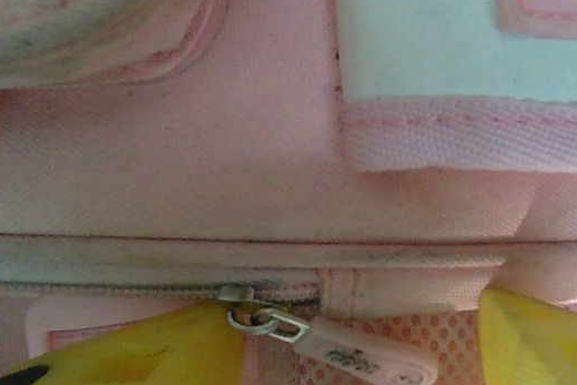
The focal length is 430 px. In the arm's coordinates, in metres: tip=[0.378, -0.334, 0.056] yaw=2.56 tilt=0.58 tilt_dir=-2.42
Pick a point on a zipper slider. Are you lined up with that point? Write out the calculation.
Zipper slider: at (257, 316)
Where the gripper would land: (360, 315)
Error right in the image ≈ -0.021 m
Error up in the image ≈ 0.003 m
Image right, in the arm's axes = (cos(yaw), sin(yaw)) = (cos(2.56), sin(2.56)) = (-0.836, 0.549)
Image up, in the arm's axes = (-sin(yaw), cos(yaw)) = (-0.549, -0.836)
Move = error right · image right + error up · image up = -0.021 · (-0.836, 0.549) + 0.003 · (-0.549, -0.836) = (0.016, -0.014) m
New position = tip + move = (0.378, -0.334) + (0.016, -0.014) = (0.394, -0.348) m
Distance to move = √(0.016² + (-0.014)²) = 0.021 m
Lined up (within 0.02 m)? 0.021 ≥ 0.02, so no
